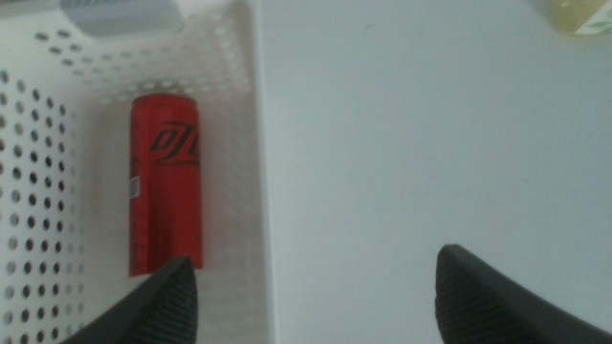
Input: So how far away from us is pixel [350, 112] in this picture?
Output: 40.5 cm
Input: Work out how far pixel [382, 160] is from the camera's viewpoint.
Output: 39.2 cm
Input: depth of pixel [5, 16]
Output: 27.5 cm
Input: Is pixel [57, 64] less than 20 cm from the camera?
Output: No
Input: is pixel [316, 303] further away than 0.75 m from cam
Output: No
